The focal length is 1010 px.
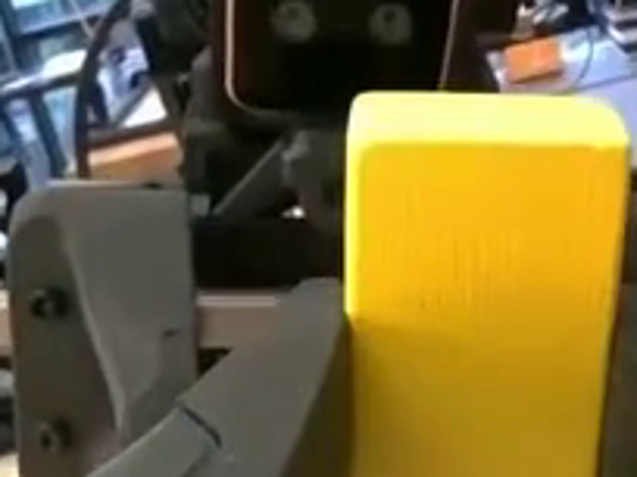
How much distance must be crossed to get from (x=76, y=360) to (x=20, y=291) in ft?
0.048

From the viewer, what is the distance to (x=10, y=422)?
7.79 inches

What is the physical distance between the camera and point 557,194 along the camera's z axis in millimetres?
94

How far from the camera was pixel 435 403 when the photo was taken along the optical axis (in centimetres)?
10.3

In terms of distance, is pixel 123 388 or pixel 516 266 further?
pixel 123 388

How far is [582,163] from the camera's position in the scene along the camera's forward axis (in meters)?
0.093

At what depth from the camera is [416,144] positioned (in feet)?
0.309

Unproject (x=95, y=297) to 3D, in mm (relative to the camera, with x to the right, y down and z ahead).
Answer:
(-34, 9, 159)

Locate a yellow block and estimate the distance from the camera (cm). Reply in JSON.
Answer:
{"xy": [476, 378], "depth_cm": 10.2}

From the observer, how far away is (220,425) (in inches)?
2.88

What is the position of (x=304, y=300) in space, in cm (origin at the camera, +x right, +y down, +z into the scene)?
(-0.1, 0.6, 10.1)

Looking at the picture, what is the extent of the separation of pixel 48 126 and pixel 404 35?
3.663 meters

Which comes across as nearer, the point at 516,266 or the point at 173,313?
the point at 516,266

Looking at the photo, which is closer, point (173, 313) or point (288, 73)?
point (173, 313)

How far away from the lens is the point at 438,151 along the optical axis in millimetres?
94

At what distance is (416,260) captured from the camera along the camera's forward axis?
0.098 meters

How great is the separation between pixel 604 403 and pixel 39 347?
0.344ft

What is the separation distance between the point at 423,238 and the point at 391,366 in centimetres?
1.4
